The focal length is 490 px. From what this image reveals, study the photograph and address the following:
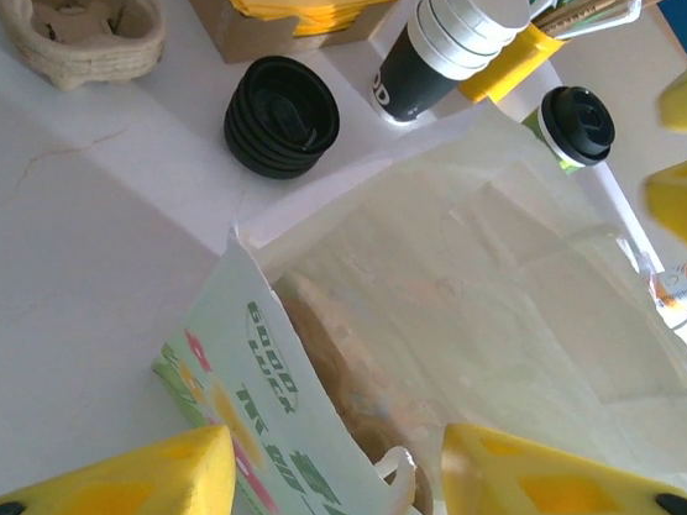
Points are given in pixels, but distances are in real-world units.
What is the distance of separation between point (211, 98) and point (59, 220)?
17.5cm

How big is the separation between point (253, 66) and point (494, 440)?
36.5 cm

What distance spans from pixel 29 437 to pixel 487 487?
32.0cm

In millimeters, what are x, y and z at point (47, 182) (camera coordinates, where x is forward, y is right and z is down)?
(349, -217, -55)

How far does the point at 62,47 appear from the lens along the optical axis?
316 millimetres

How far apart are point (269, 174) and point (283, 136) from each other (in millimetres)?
38

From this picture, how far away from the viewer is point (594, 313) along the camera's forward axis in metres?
0.21

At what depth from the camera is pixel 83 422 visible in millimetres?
306

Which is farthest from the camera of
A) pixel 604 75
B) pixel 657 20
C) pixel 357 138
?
pixel 604 75

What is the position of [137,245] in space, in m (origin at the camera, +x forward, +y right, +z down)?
(0.363, -0.156, -0.009)

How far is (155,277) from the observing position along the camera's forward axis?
1.182 feet

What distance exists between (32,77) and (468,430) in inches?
16.71

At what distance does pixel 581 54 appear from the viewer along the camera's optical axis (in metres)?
0.76

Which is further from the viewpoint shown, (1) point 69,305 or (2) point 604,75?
(2) point 604,75

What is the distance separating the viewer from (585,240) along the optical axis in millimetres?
201

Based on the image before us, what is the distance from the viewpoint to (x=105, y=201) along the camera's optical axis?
363 mm

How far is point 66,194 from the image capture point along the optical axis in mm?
352

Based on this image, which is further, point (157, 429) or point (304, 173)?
point (304, 173)

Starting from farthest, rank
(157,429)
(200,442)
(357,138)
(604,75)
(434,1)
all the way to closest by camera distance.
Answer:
1. (604,75)
2. (357,138)
3. (434,1)
4. (157,429)
5. (200,442)

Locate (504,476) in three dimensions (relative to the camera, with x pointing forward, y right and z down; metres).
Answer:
(0.069, 0.023, 0.031)

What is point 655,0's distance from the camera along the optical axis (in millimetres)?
463

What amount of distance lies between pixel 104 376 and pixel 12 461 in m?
0.07

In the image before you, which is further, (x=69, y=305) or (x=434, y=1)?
(x=434, y=1)
